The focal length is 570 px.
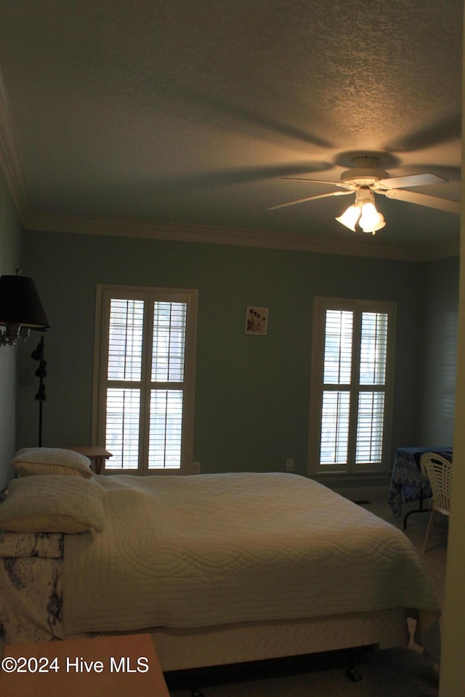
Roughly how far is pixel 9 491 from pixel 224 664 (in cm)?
121

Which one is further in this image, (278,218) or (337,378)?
(337,378)

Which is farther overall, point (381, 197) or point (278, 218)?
point (278, 218)

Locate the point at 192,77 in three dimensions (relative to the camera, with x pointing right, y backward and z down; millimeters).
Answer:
(-164, -2336, -1105)

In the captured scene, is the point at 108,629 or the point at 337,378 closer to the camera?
the point at 108,629

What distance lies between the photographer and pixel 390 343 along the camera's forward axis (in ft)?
19.5

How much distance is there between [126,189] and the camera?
13.4 feet

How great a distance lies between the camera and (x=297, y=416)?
18.6ft

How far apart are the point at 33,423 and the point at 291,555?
325cm

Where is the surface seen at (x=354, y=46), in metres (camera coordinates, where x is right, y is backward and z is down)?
(0.44, -2.05, -1.08)

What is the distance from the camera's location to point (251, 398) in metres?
5.55

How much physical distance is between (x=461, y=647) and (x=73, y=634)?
183 centimetres

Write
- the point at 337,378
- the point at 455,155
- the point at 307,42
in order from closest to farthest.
the point at 307,42 → the point at 455,155 → the point at 337,378

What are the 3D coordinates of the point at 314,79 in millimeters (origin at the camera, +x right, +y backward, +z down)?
(328, -2301, -1079)

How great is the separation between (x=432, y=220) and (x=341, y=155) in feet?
5.51

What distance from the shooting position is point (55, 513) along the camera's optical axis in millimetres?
2342

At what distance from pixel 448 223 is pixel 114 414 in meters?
3.30

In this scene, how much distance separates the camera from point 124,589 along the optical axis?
2.29 m

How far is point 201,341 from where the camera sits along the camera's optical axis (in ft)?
17.8

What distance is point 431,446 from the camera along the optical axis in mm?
5859

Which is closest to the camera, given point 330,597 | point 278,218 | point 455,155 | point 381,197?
point 330,597

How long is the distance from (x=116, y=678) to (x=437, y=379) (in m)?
4.84

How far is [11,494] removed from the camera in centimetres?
250
